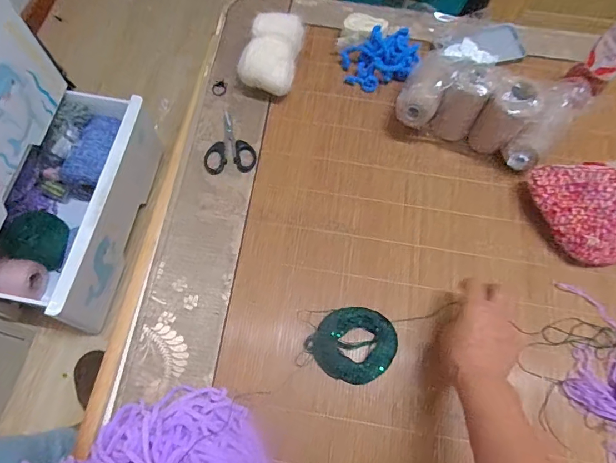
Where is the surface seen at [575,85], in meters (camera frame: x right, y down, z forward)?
(0.344, -0.186, 0.552)

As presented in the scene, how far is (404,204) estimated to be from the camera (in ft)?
1.983

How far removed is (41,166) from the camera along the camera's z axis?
3.308ft

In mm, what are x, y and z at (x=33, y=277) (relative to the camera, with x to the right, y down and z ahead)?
(-675, 113, 942)

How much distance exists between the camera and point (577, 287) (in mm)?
564

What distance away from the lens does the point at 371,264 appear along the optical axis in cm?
56.4

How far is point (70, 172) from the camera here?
3.250 feet

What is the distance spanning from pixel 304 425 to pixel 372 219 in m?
0.297

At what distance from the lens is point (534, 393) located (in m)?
0.503

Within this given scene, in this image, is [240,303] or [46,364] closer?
[240,303]

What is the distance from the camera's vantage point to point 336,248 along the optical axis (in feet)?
1.867

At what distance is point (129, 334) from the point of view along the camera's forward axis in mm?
509

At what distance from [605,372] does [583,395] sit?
4.6 centimetres

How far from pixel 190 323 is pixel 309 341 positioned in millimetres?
159

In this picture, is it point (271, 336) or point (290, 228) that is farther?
point (290, 228)

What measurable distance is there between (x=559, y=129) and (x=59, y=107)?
1.084m

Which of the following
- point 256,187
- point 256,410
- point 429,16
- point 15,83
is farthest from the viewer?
point 15,83

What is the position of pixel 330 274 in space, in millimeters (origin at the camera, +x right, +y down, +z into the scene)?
(29, 60, 551)

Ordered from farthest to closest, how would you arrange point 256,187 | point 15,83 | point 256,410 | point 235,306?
point 15,83
point 256,187
point 235,306
point 256,410

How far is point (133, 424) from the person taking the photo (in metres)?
0.408

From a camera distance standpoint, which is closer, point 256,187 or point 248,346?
point 248,346

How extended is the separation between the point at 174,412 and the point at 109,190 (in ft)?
2.098

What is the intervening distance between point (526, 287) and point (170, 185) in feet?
1.730
